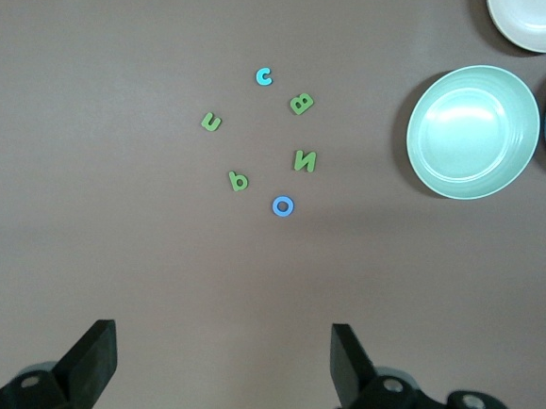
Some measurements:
Question: need width of the glossy blue plate
Answer: About 196 millimetres

Question: What's the length of the vector from the glossy blue plate at <473, 128> to the green letter at <307, 160>?
Answer: About 262 millimetres

